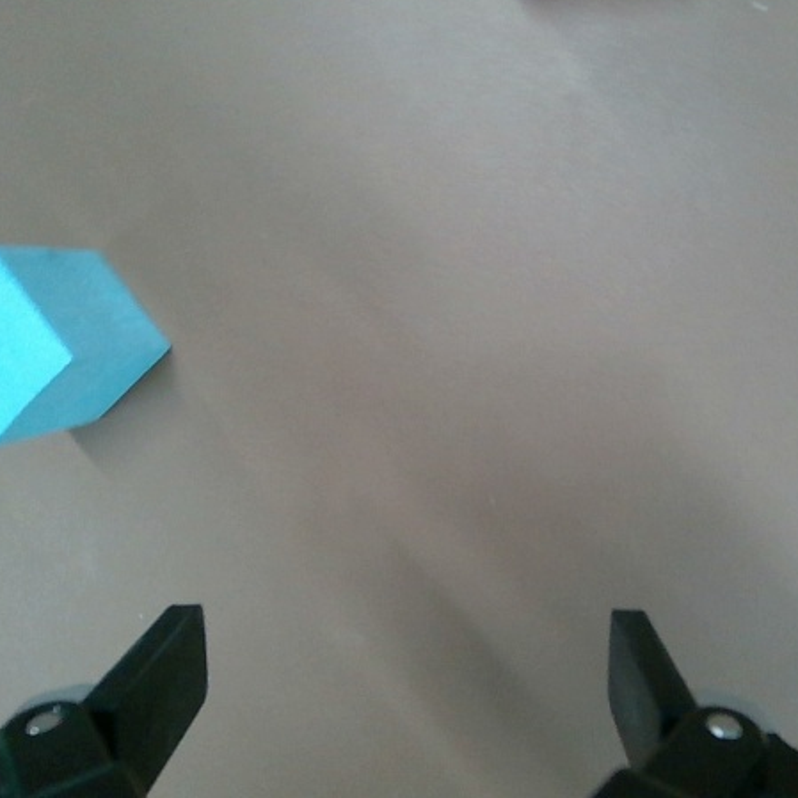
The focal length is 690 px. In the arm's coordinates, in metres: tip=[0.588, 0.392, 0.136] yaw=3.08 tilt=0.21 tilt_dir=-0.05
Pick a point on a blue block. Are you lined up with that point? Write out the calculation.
Blue block: at (38, 340)
Spot straight below the gripper: (497, 472)
Error right in the image ≈ -0.174 m
Error up in the image ≈ 0.062 m
Image right, in the arm's axes = (cos(yaw), sin(yaw)) = (cos(3.08), sin(3.08)) = (-0.998, 0.062)
Image up, in the arm's axes = (-sin(yaw), cos(yaw)) = (-0.062, -0.998)
Move = error right × image right + error up × image up = -0.174 × (-0.998, 0.062) + 0.062 × (-0.062, -0.998) = (0.170, -0.073) m
New position = tip + move = (0.588, 0.392) + (0.170, -0.073) = (0.758, 0.319) m
Distance to move = √(0.170² + (-0.073)²) = 0.185 m
Lined up (within 0.02 m)? 0.185 ≥ 0.02, so no
